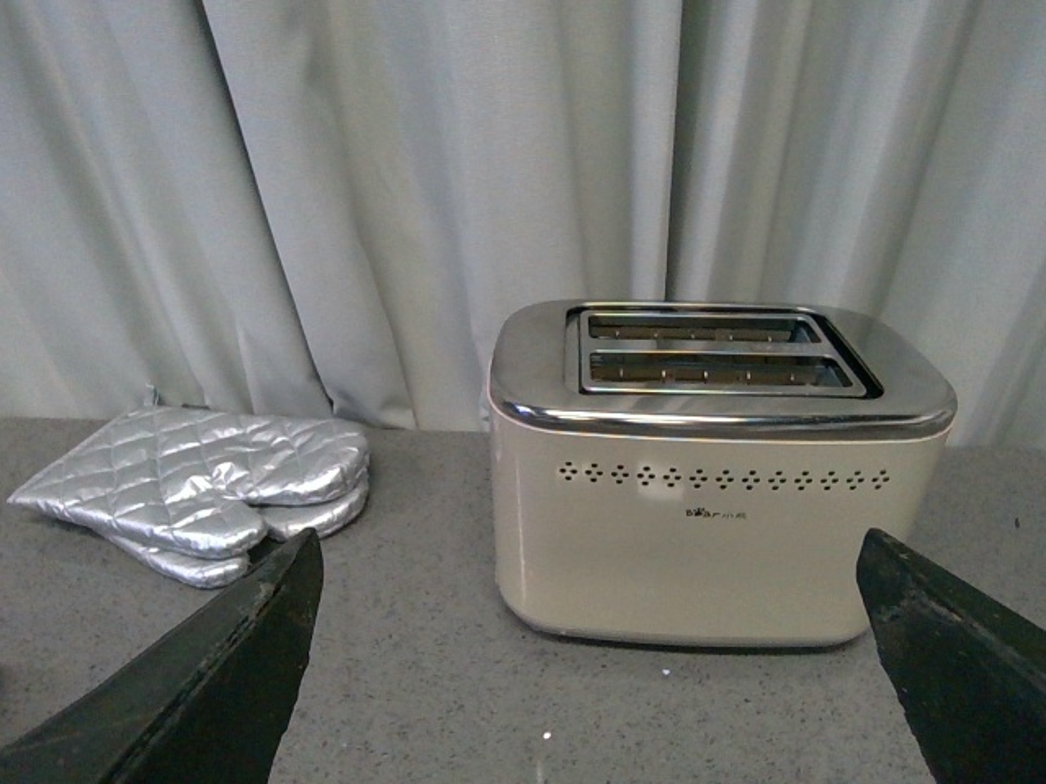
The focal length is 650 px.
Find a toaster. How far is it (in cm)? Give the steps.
Pixel: (698, 461)
Opposite edges: (492, 470), (928, 479)
Apparent span = √((928 - 492)² + (479 - 470)²) = 436 px
True span ≈ 22.7 cm
Depth = focal length · true span / apparent span = 650 · 22.7 / 436 = 33.8 cm
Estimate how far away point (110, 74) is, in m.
0.483
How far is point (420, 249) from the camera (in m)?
0.563
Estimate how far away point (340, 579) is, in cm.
46.6
